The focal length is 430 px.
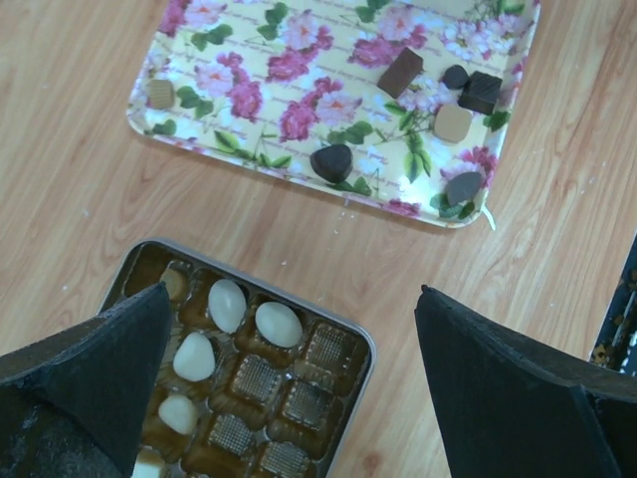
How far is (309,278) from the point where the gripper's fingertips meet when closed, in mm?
191

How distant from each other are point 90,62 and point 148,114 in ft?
0.263

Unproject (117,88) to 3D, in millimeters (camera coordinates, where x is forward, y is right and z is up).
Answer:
(369, -176, 133)

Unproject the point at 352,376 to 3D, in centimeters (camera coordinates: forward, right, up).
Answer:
(28.0, 2.2, -8.9)

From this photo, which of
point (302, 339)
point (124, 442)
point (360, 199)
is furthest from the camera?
point (360, 199)

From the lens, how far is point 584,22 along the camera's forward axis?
0.364 m

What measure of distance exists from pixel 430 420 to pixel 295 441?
0.340 feet

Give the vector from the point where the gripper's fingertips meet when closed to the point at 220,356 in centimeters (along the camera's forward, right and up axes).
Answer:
(16.0, -6.2, -6.6)

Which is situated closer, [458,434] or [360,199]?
[458,434]

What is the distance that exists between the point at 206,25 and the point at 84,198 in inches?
7.22

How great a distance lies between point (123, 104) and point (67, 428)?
1.143ft

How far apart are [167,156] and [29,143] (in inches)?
5.02

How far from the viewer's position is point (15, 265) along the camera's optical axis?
34.7 centimetres

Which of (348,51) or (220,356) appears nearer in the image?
(220,356)

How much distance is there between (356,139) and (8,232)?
30.5cm

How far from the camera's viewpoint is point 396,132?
350 millimetres

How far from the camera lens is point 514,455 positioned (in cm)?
8.6

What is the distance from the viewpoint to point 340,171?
33.8cm

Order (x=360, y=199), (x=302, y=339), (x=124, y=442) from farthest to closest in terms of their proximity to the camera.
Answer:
(x=360, y=199), (x=302, y=339), (x=124, y=442)

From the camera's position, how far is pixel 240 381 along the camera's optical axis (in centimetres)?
30.6

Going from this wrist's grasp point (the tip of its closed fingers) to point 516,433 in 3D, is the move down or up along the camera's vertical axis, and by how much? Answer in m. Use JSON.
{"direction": "down", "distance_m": 0.019}

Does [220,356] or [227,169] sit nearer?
[220,356]

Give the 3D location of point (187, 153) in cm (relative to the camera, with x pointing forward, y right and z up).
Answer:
(35.8, -11.0, 7.2)

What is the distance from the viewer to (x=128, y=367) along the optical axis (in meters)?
0.109

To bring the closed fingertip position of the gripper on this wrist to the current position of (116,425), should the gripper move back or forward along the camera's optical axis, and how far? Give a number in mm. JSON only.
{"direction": "back", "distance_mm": 47}

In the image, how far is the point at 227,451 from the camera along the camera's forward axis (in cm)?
30.0

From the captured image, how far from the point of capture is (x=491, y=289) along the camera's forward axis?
0.334m
